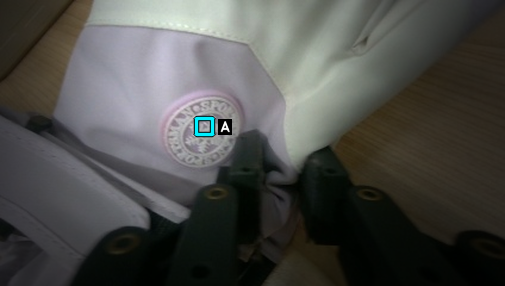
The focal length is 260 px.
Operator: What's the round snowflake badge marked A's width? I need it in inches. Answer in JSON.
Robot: {"estimate_in": 1.0}
